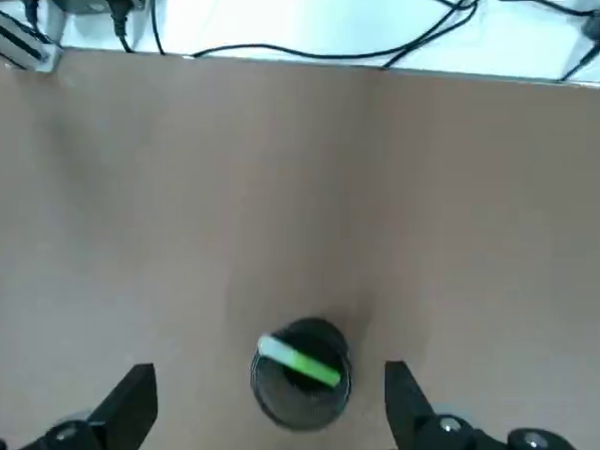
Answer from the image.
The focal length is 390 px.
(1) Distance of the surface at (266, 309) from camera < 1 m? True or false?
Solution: true
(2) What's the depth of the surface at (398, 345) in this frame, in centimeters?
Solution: 42.3
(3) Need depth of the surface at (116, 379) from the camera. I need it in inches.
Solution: 18.4
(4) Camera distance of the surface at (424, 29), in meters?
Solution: 0.469
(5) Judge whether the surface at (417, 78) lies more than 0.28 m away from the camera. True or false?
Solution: true
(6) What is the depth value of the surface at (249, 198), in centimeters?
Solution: 47.1
